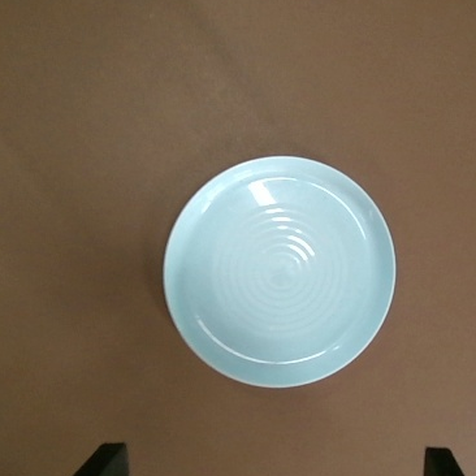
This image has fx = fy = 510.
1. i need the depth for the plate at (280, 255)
407 millimetres
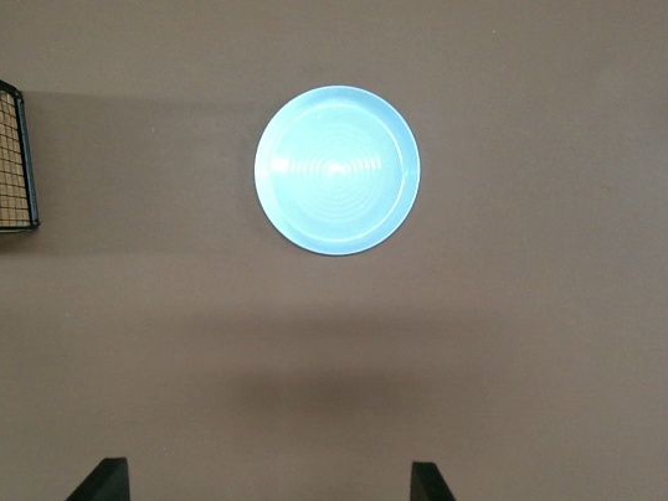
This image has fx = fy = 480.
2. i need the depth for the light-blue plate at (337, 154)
547 millimetres
